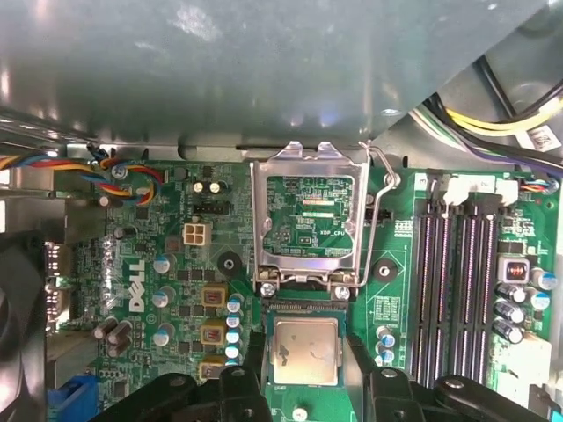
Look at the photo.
- What distance separates the cpu at 305,351 from the camera? Round it.
- 16 cm.
- What distance separates the socket at 303,308 from the camera? Round it.
- 17 cm.
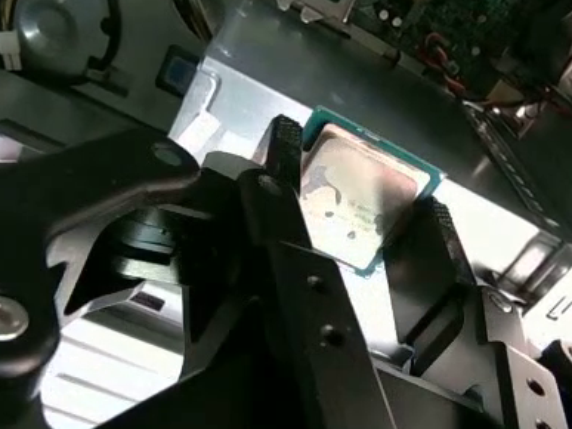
- What distance separates the cpu at 356,194 from the camera? Round it.
- 15 cm.
- What distance separates the point at 229,293 from the camera? Round it.
- 10 cm.
